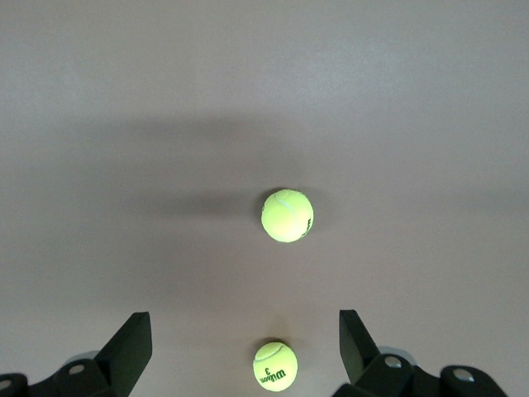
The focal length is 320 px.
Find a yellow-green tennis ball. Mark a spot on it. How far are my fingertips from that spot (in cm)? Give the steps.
Where the fingertips would meet: pixel (245, 316), depth ~ 16.4 cm
Yellow-green tennis ball: pixel (287, 217), depth ~ 38.9 cm
Ahead = object depth - fingertip depth = 38.9 - 16.4 = 22.5 cm
Right of the fingertips ~ 3.6 cm
Down from the fingertips ~ -3.9 cm
Total distance = sqrt(ahead**2 + right**2 + down**2) = sqrt(22.5**2 + 3.6**2 + (-3.9)**2) = 23.1 cm
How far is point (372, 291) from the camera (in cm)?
48.0
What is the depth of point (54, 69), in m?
0.40
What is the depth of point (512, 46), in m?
0.38
